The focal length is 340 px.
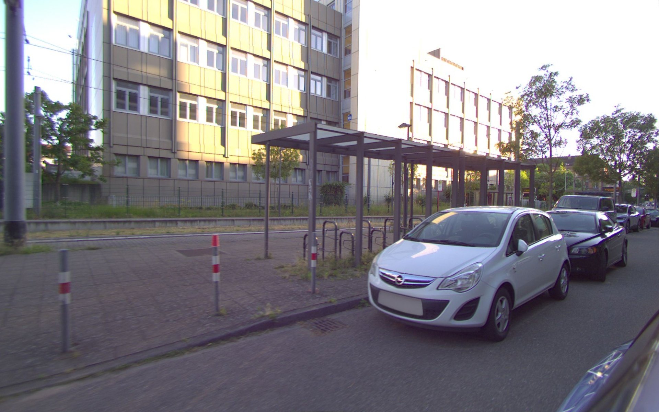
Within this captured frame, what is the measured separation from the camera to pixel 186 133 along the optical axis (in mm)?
27990

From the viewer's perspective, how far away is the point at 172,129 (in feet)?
89.4

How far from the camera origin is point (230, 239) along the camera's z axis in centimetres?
957

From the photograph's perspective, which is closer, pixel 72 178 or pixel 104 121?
pixel 104 121

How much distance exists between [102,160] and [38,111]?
6.24m

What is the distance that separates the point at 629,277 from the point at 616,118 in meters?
21.5

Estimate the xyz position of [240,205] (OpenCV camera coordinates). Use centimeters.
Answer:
(-663, 29, 2654)

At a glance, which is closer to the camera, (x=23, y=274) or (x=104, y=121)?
(x=23, y=274)

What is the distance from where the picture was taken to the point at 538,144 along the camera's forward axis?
51.6 ft

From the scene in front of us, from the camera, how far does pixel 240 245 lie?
8.76m

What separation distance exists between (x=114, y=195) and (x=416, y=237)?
2336 centimetres

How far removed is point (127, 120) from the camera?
25.4 m

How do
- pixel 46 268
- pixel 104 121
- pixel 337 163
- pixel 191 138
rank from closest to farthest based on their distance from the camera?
pixel 46 268 → pixel 104 121 → pixel 191 138 → pixel 337 163

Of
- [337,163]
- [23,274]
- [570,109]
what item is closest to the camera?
[23,274]

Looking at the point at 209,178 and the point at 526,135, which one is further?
the point at 209,178

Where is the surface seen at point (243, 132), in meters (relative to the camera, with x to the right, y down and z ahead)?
(-7.44, -6.08, 31.05)

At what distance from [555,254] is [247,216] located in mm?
17544

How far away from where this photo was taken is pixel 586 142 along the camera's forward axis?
23376mm

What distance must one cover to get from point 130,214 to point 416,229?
1765 cm

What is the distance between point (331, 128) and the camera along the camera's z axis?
6.75m

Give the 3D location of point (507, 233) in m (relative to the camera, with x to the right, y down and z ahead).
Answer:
(2.29, 0.37, 4.27)

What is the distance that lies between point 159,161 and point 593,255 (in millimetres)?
27642

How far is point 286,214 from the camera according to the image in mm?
23903
